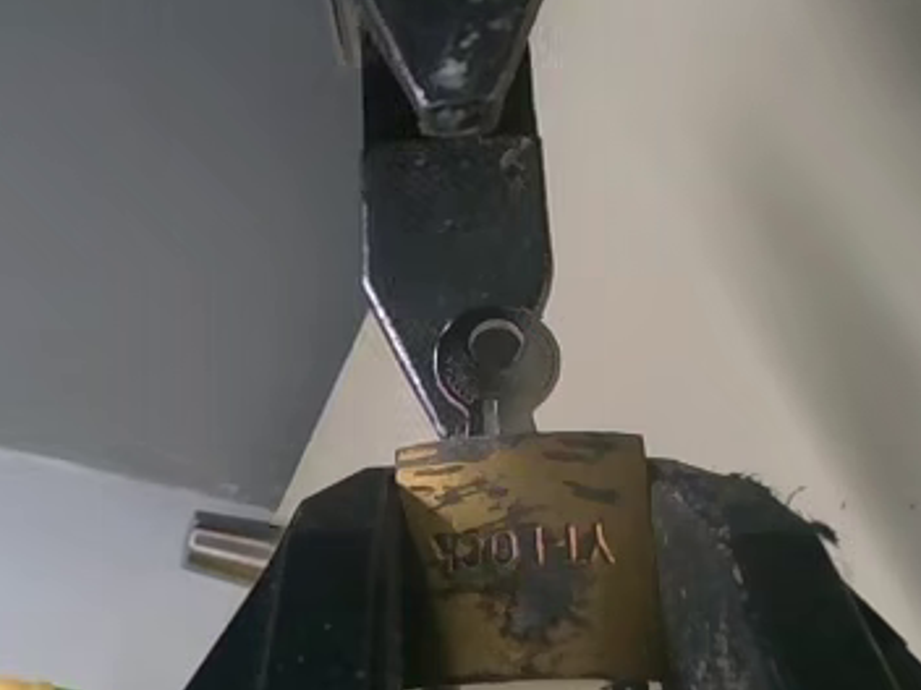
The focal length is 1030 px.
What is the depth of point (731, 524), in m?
0.08
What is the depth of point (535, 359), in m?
0.11
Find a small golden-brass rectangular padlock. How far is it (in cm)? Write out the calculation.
Pixel: (527, 521)
Edge pixels: (524, 434), (536, 677)
Size in pixels = √((536 - 524)² + (677 - 434)²) = 243 px
True size ≈ 2.2 cm
Depth = focal length × true size / size in pixels = 1030 × 2.2 / 243 = 9.3 cm
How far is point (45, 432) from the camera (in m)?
0.81
